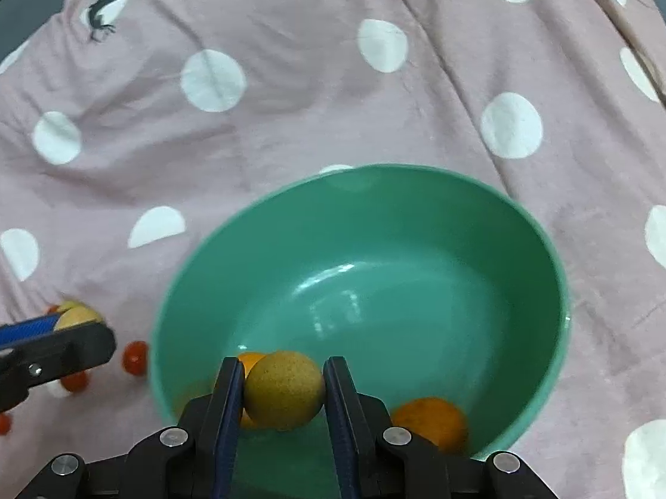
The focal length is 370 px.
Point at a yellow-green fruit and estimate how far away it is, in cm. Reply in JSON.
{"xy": [284, 392], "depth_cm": 10.4}
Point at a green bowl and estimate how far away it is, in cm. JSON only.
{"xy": [416, 274], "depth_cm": 24.4}
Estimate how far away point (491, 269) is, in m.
0.20
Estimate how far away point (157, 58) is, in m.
0.33
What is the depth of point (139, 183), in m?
0.39
